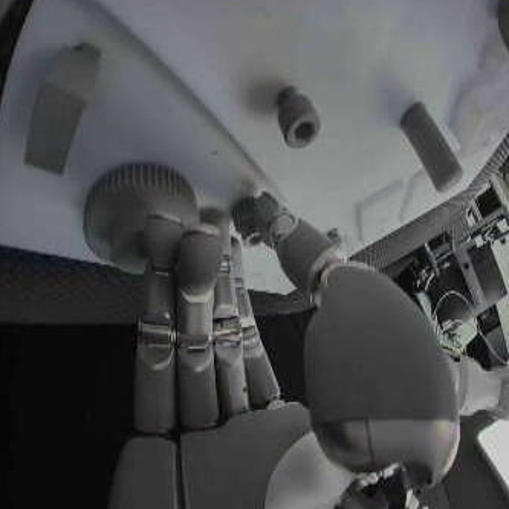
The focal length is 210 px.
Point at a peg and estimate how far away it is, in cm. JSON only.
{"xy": [298, 118], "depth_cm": 5.4}
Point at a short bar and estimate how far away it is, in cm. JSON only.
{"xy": [428, 145], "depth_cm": 7.8}
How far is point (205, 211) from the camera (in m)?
0.117
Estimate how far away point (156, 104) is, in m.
0.054
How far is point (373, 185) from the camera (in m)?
0.164
